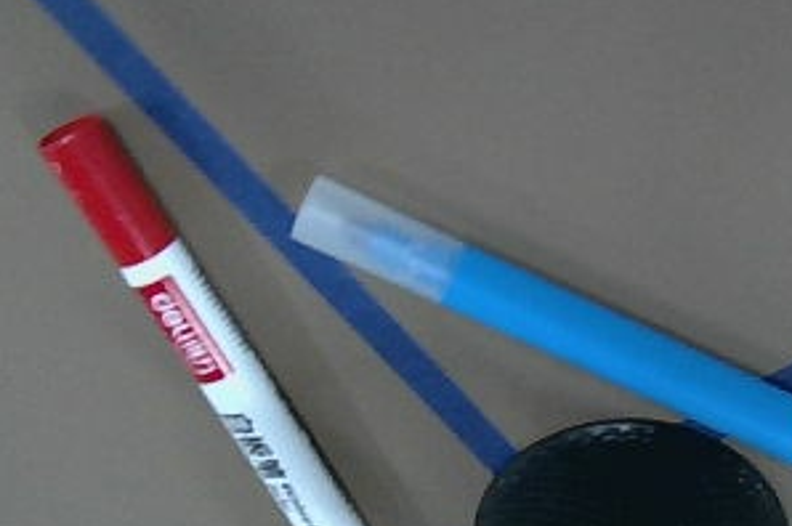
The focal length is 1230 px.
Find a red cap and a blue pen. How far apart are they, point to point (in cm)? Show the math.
Red cap: at (86, 155), depth ≈ 26.0 cm
Blue pen: at (357, 229), depth ≈ 26.6 cm
Difference in the image plane ≈ 5.9 cm
Depth difference = 26.6 - 26.0 = 0.6 cm
Straight-line distance = sqrt(difference in the image plane^2 + depth difference^2) = sqrt(5.9^2 + 0.6^2) = 5.9 cm
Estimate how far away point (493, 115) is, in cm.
25.8
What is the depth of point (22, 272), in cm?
29.1
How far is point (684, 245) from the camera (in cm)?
27.2
